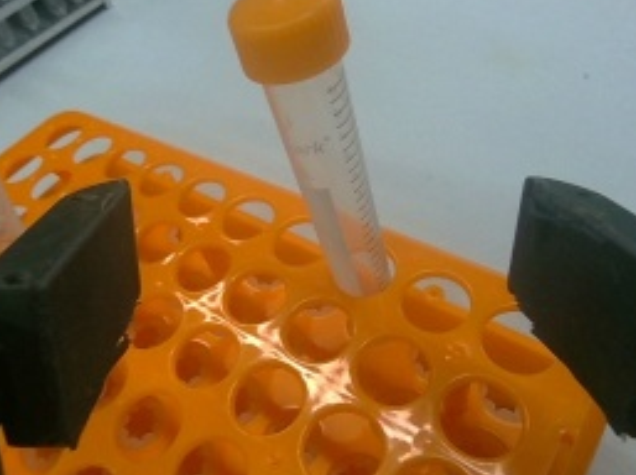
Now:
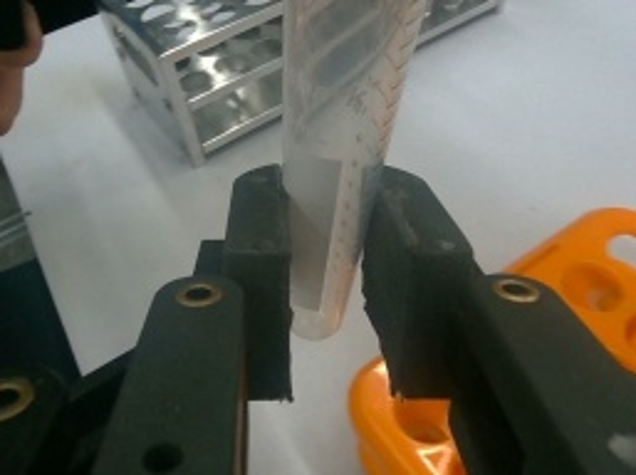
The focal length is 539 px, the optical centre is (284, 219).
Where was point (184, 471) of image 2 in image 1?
on the gripper
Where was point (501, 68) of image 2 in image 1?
[100, 48]
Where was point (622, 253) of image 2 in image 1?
[91, 145]
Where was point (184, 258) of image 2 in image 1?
out of view
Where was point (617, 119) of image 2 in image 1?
[172, 61]
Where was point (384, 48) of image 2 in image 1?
moved
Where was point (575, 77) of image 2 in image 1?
[151, 40]
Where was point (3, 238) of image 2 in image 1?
out of view
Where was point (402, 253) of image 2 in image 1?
on the gripper
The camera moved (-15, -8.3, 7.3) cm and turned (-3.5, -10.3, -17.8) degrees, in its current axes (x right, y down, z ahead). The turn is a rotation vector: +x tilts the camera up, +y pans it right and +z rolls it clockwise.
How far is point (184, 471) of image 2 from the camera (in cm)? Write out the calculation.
In image 1: it moves with the camera, so can't triangulate
Estimated depth ≈ 4.7 cm
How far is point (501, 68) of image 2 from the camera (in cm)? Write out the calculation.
In image 1: (100, 48)
Lens distortion: small
Without the rotation = (100, 48) rotated by (3.5, 10.3, 17.8) degrees = (263, -15)
Shift in x = 263 - 501 = -238 px
Pixels from centre = 263 - 284 = -21 px
Depth = (focal length * move right - pixels from centre * move ahead) / shift = (539 * (-15) - (-21) * 7.3) / (-238) = (-8085 - (-153.3)) / (-238) = -7931.7 / (-238) = 33.3 cm
